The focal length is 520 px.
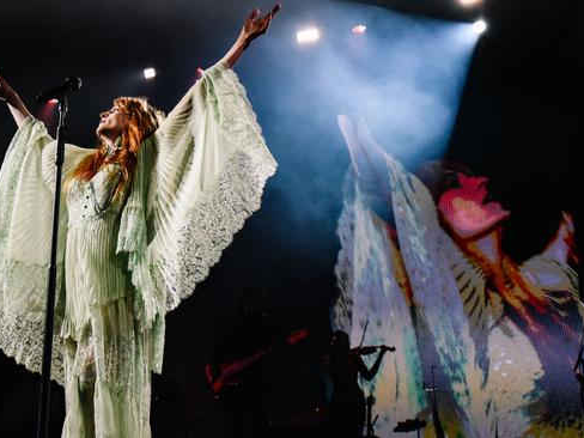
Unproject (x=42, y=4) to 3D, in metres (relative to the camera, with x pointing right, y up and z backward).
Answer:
(-1.62, 1.39, -3.30)

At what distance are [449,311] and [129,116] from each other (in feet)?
10.7

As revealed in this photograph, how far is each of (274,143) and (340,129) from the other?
1.86 feet

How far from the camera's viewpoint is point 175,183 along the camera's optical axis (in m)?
1.79

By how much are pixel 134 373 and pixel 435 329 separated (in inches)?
124

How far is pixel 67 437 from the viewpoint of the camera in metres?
1.55

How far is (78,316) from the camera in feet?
5.35

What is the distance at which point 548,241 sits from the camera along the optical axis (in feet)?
13.8

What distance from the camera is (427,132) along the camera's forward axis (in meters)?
4.51

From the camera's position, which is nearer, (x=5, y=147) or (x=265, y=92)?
(x=5, y=147)

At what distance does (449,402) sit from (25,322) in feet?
10.5

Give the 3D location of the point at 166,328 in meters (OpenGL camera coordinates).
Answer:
(-1.04, -0.91, -4.32)

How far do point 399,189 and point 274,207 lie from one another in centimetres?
109

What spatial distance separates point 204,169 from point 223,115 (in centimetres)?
18

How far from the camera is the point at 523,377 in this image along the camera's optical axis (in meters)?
3.91

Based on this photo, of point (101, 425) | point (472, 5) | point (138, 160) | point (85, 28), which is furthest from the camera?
point (472, 5)

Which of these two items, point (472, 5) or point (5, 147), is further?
point (472, 5)

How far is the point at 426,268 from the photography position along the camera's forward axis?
449 cm

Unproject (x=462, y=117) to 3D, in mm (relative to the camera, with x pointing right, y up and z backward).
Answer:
(1385, 825, -4376)

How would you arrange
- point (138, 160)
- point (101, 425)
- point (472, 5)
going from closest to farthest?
point (101, 425) < point (138, 160) < point (472, 5)

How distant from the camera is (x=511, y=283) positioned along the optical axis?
4265 mm

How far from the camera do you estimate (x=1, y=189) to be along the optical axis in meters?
1.98

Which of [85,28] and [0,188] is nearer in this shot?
[0,188]
